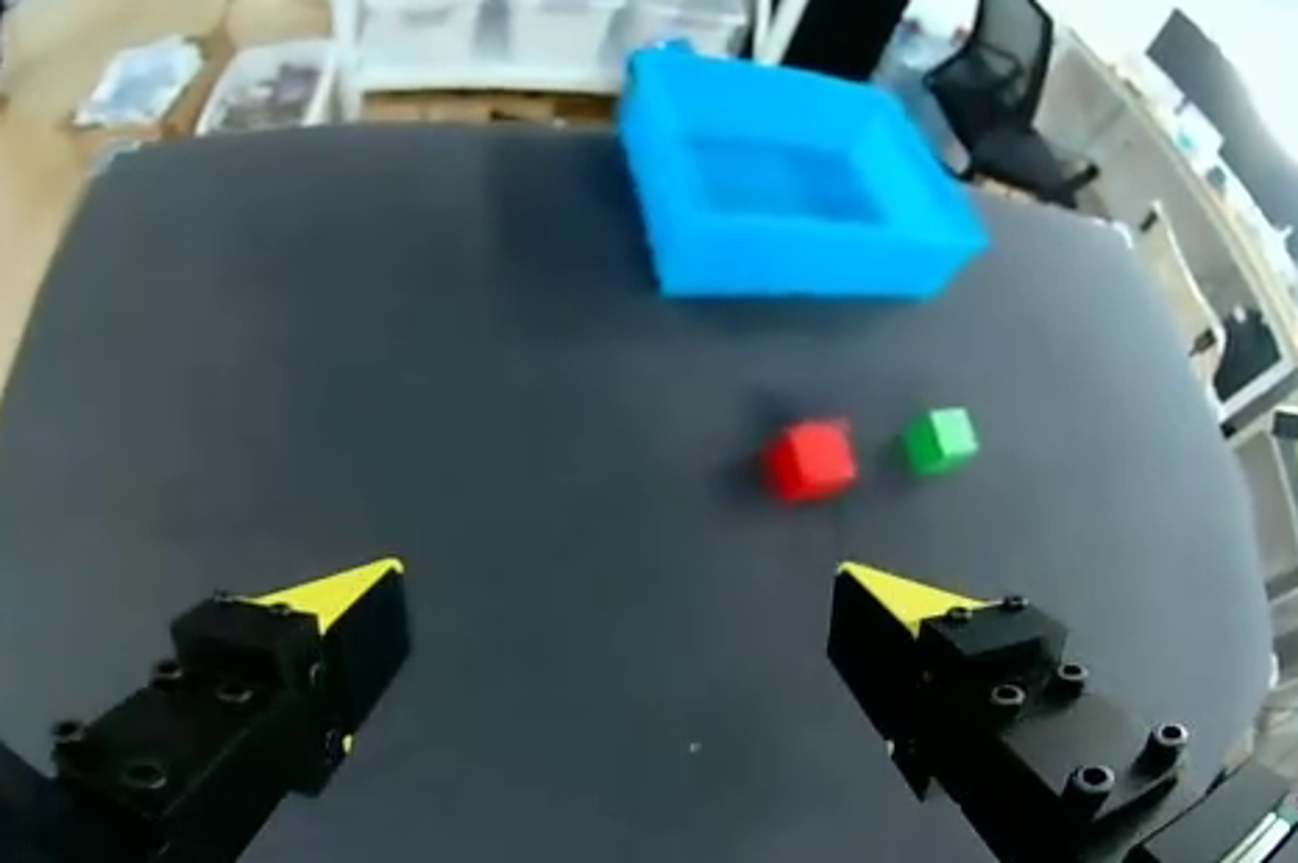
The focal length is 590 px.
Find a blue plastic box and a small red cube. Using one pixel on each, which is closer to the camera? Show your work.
Blue plastic box: at (789, 182), depth ~ 42.9 cm
Small red cube: at (811, 455), depth ~ 27.7 cm
Compare the depths: 27.7 < 42.9
Answer: small red cube
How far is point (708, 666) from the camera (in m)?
0.239
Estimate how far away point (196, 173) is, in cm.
30.9
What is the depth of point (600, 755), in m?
0.208
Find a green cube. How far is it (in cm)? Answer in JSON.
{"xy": [942, 441], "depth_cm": 30.1}
